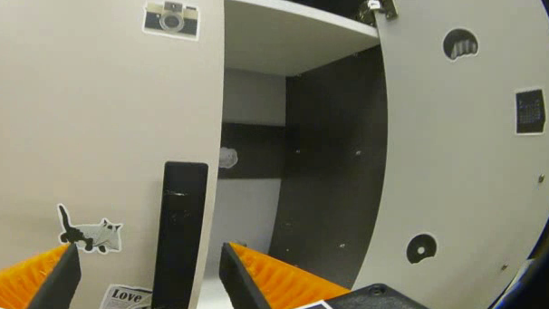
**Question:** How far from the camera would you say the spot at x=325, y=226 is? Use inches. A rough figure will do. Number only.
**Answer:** 20

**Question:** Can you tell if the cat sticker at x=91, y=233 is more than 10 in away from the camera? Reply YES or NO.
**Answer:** NO

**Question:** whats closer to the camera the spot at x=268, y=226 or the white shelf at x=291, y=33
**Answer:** white shelf at x=291, y=33

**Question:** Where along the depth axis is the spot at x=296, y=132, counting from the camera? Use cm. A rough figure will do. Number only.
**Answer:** 60

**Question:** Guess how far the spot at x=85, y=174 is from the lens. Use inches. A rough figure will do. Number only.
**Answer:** 7

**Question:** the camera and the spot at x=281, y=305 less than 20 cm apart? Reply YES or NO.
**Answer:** YES

